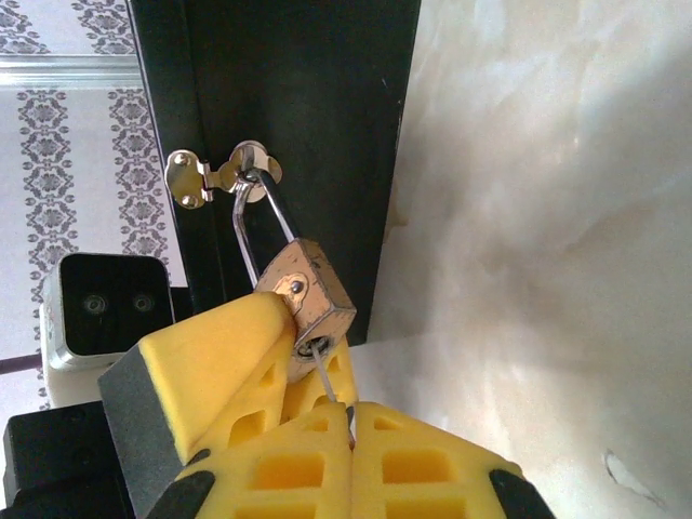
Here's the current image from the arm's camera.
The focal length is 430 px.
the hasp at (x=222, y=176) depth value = 6 in
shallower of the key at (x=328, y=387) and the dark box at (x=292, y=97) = The key
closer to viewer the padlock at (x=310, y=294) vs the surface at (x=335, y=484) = The surface at (x=335, y=484)
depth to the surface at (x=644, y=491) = 3 in
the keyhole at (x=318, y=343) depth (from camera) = 4 in
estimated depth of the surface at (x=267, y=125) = 6 in
